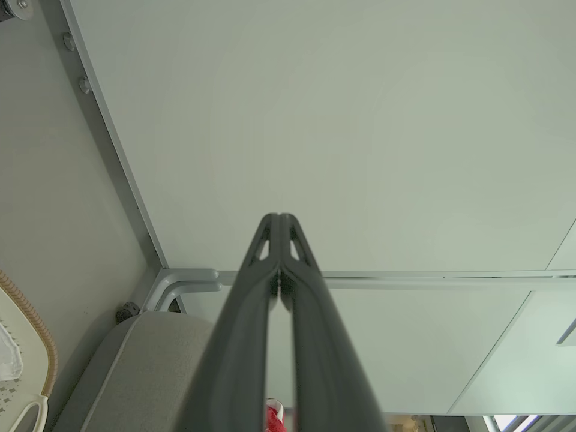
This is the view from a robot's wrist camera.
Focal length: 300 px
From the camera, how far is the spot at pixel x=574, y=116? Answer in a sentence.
The spot at pixel x=574, y=116 has a depth from the camera of 23.1 inches.
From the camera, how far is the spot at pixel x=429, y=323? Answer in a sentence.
The spot at pixel x=429, y=323 has a depth from the camera of 40.5 inches.
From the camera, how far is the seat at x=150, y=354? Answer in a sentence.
The seat at x=150, y=354 has a depth from the camera of 24.1 inches.
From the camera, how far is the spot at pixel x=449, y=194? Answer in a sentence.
The spot at pixel x=449, y=194 has a depth from the camera of 28.1 inches.
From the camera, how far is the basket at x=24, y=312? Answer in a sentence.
The basket at x=24, y=312 has a depth from the camera of 14.1 inches.
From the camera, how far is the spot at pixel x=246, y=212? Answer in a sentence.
The spot at pixel x=246, y=212 has a depth from the camera of 30.3 inches.
